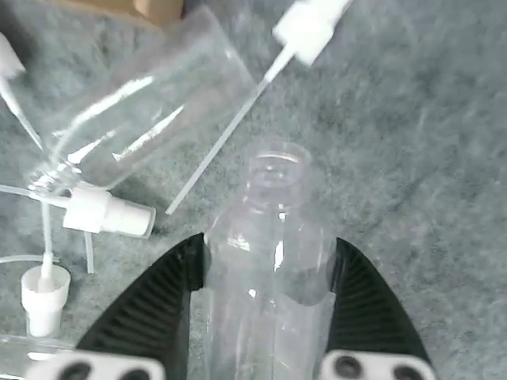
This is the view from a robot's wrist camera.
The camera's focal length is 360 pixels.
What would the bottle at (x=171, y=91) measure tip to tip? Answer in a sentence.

Measured end to end, the bottle at (x=171, y=91) is approximately 13.6 centimeters.

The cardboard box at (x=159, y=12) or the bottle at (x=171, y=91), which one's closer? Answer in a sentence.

Looking at the bottle at (x=171, y=91) and the cardboard box at (x=159, y=12), the camera sits closer to the cardboard box.

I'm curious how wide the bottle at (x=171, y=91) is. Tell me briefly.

The breadth of the bottle at (x=171, y=91) is about 4.3 centimeters.

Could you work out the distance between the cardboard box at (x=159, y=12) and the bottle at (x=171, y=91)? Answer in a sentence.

As the crow flies, the cardboard box at (x=159, y=12) to the bottle at (x=171, y=91) is 5.0 centimeters.

